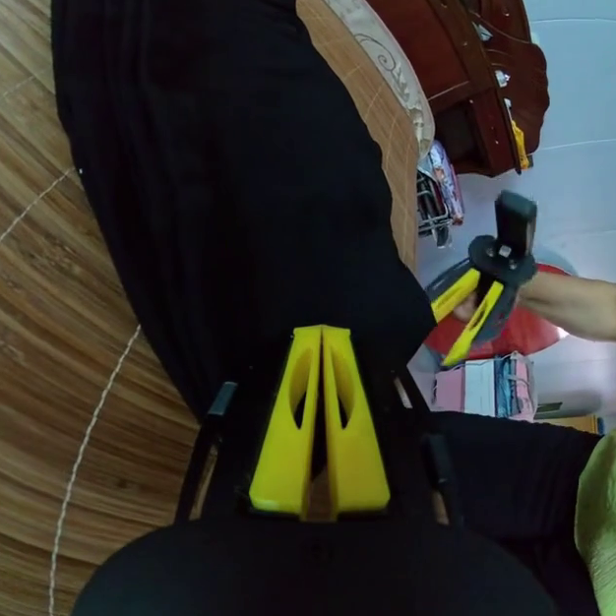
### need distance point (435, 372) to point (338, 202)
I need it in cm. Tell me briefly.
Measured point to point, point (435, 372) and point (338, 202) are 297 cm apart.

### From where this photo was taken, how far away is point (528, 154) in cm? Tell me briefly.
The range from the camera to point (528, 154) is 85 cm.

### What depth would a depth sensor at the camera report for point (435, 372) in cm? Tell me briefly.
From the lens, point (435, 372) is about 276 cm away.

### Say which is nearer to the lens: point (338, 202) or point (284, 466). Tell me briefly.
Measured from the camera, the closer of point (338, 202) and point (284, 466) is point (284, 466).

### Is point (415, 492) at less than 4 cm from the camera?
nope

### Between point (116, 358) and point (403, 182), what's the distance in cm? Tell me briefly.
A straight line from point (116, 358) to point (403, 182) would be 50 cm long.

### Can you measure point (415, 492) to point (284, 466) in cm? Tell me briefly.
Between point (415, 492) and point (284, 466), the distance is 3 cm.

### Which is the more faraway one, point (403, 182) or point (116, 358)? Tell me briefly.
Looking at point (403, 182) and point (116, 358), the one further back is point (403, 182).

